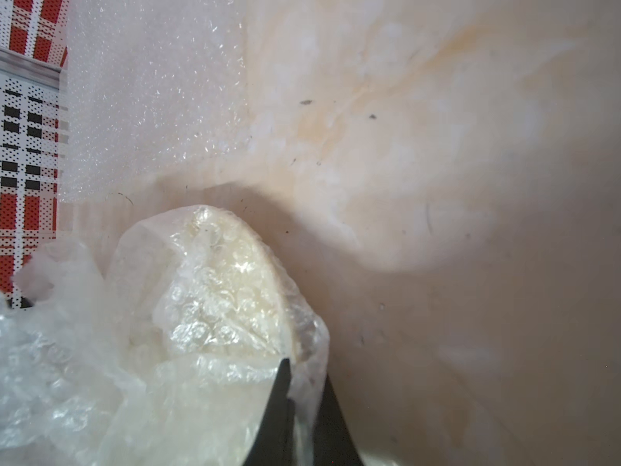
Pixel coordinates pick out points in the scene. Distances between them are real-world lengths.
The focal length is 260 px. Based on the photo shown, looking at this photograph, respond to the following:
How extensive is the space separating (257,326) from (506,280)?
0.285ft

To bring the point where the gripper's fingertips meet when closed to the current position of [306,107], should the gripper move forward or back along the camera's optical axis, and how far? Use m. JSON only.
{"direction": "forward", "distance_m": 0.020}

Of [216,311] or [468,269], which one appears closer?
[468,269]

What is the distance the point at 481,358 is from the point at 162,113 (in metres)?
0.24

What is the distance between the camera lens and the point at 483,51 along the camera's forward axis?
80 millimetres

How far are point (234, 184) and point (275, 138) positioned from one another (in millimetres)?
34

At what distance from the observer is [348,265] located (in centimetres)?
10.1

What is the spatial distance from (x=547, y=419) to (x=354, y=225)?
0.07 metres

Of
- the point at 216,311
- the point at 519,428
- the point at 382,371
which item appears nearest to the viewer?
the point at 519,428

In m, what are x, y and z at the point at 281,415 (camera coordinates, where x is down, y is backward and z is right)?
(0.044, -0.068, -0.008)

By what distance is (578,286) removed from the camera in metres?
0.07

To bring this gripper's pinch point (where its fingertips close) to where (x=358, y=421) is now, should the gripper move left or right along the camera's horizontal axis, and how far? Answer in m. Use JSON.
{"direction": "right", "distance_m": 0.024}

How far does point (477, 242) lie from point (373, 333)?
4.3cm

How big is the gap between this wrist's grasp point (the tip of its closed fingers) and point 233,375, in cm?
3.4

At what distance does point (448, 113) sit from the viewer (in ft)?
0.28

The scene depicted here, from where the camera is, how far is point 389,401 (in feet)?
0.30

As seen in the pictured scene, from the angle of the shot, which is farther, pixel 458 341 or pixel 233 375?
pixel 233 375

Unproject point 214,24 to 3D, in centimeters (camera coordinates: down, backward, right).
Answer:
(-12.5, -16.1, -6.2)

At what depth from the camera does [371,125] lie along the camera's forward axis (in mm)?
98

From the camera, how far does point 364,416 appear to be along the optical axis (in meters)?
0.10

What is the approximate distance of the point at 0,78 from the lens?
0.49 m

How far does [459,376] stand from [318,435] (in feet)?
0.15

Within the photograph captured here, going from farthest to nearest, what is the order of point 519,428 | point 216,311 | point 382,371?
point 216,311 → point 382,371 → point 519,428

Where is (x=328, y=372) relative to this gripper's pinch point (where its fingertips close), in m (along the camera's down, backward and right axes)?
(0.002, -0.010, 0.014)

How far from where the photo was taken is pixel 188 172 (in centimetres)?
16.9

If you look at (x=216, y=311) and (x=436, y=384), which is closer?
(x=436, y=384)

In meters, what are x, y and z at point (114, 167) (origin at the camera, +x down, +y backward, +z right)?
(-0.066, -0.264, -0.212)
